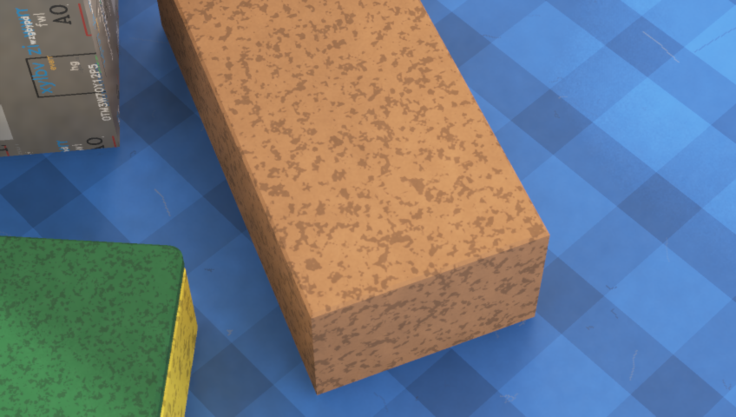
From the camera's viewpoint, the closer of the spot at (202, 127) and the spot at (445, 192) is the spot at (445, 192).
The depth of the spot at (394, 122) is 365 millimetres.
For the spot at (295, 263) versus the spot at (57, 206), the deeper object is the spot at (57, 206).
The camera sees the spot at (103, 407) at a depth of 326 millimetres.
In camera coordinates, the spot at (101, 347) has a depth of 334 millimetres.
